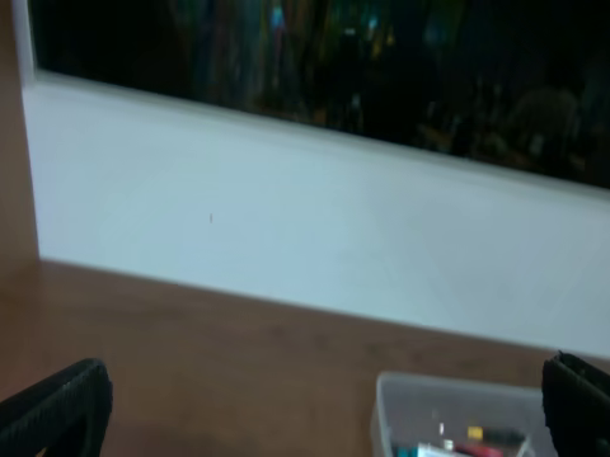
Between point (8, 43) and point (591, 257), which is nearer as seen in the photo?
point (8, 43)

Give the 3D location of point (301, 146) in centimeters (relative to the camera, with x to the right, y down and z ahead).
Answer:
(-0.4, -14.9, 75.4)

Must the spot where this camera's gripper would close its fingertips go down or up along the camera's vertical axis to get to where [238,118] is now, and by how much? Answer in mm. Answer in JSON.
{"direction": "up", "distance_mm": 229}

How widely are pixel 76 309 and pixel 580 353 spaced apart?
1.076 m

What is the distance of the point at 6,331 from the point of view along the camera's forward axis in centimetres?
72.5

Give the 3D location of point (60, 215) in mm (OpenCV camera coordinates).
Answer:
(-486, -27, 867)

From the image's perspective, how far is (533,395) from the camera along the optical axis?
0.080 metres

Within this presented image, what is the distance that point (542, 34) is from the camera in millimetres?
632

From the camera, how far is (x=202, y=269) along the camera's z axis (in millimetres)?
894

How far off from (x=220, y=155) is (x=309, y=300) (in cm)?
35.7

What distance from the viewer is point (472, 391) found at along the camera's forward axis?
627 mm

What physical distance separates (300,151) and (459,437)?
0.557m

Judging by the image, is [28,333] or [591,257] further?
[591,257]

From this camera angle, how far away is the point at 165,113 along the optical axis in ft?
2.474

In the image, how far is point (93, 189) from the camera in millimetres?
834

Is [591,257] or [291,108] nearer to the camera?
[291,108]

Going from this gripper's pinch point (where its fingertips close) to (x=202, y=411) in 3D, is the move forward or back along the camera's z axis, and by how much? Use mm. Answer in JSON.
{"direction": "forward", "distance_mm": 542}

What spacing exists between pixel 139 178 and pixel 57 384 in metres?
0.797

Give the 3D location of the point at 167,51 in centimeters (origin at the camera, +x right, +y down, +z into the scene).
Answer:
(-22.9, -29.6, 71.0)

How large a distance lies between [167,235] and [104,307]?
17.6cm

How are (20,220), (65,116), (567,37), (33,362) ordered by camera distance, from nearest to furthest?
(567,37)
(33,362)
(65,116)
(20,220)

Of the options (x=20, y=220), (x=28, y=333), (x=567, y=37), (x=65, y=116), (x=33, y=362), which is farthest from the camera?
(x=20, y=220)

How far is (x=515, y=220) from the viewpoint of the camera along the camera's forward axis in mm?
781

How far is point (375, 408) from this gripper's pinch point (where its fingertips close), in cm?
57.8

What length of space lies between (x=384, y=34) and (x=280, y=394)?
61.3cm

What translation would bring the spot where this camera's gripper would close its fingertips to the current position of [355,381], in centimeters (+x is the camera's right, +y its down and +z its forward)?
(8.3, 24.0, 63.8)

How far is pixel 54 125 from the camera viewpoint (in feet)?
2.574
